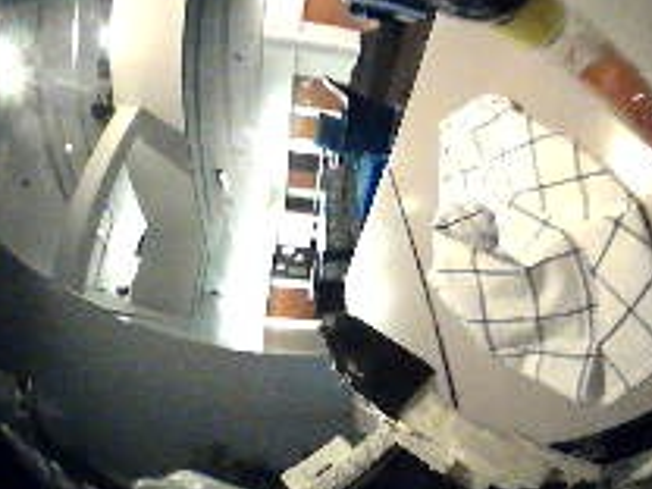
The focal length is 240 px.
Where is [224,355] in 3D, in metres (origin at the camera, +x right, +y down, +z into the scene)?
(-0.882, 0.983, 1.945)

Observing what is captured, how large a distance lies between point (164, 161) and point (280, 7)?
12.966 ft

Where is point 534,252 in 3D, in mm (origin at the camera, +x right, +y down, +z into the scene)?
(212, 20, 190)

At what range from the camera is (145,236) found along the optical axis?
12.397 ft

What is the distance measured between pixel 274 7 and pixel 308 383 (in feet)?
20.589

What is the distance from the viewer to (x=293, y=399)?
187.1 centimetres

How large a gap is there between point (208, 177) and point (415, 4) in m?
3.813

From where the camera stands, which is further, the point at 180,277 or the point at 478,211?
the point at 180,277

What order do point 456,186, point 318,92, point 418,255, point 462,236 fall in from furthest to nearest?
point 318,92
point 418,255
point 456,186
point 462,236

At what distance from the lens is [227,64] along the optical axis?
118.99 inches

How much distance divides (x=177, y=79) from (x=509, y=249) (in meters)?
3.587

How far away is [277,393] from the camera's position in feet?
6.165

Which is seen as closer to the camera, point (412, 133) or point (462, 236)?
point (462, 236)

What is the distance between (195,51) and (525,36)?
3.762 meters

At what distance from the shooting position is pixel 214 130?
3420 mm

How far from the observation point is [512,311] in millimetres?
192

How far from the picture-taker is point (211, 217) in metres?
4.009

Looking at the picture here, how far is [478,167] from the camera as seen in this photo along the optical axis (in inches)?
12.35

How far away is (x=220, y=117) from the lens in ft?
11.353

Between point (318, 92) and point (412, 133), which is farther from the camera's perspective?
point (318, 92)

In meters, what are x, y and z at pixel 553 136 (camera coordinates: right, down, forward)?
(0.246, -0.104, 0.163)

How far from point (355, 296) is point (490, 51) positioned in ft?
3.569

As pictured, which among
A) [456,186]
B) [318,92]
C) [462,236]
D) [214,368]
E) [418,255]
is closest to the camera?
[462,236]
